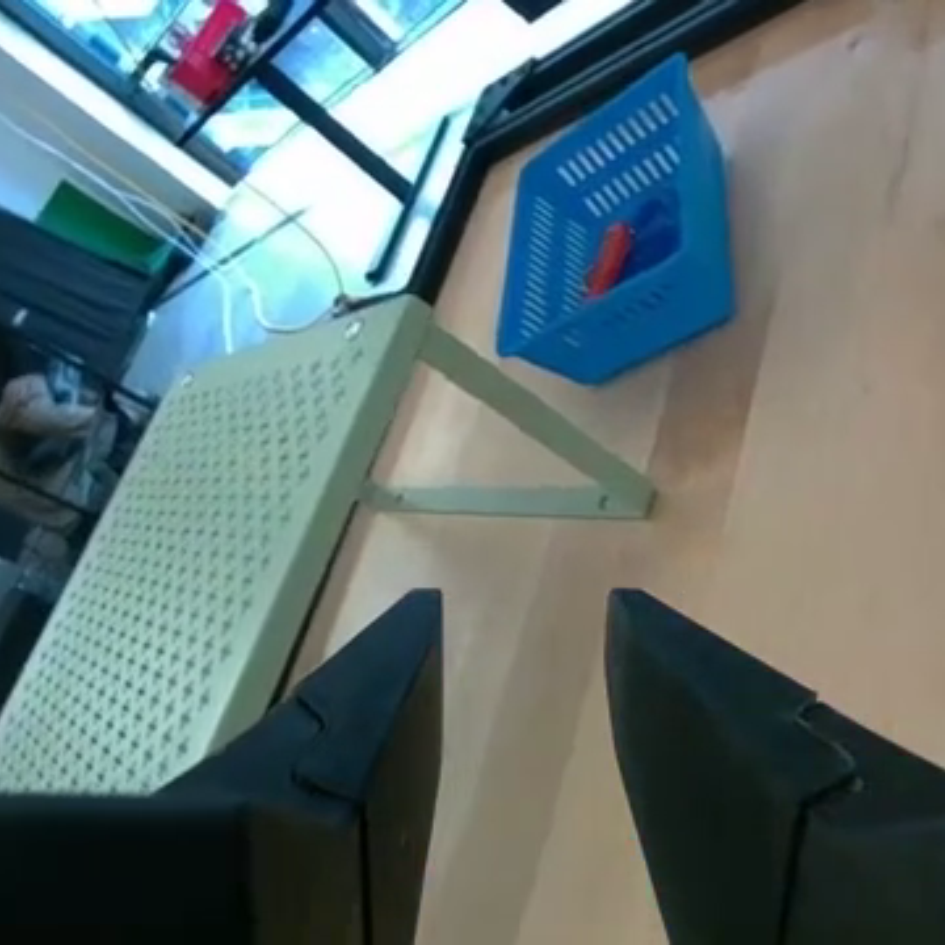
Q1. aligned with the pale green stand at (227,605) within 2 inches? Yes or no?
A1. No.

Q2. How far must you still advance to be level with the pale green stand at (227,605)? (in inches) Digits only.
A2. 6.6

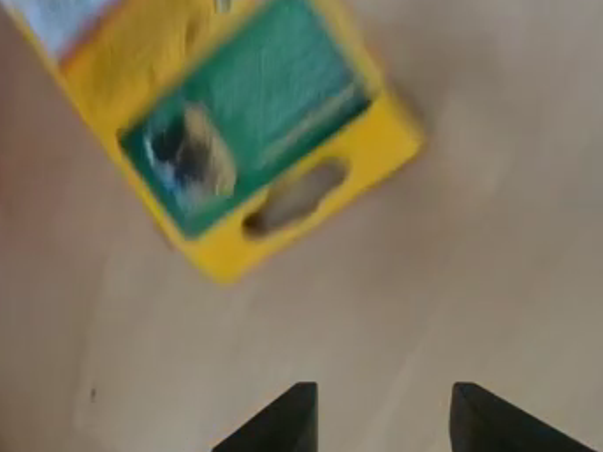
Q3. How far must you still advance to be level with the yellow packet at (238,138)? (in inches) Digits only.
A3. 1.9

